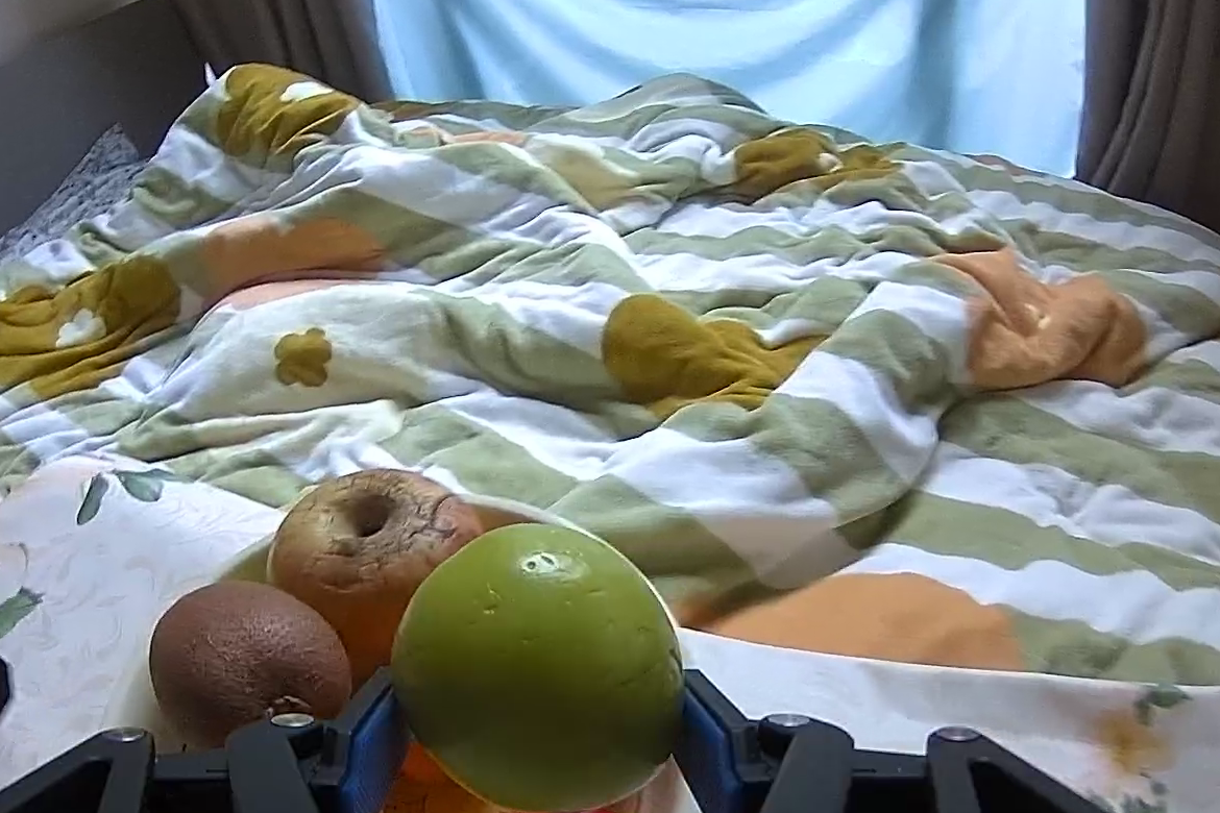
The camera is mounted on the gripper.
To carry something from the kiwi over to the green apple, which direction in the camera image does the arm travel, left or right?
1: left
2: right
2
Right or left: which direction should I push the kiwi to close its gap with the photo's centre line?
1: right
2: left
1
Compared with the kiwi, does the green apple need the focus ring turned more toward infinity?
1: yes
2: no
2
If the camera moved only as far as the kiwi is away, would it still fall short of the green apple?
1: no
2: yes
1
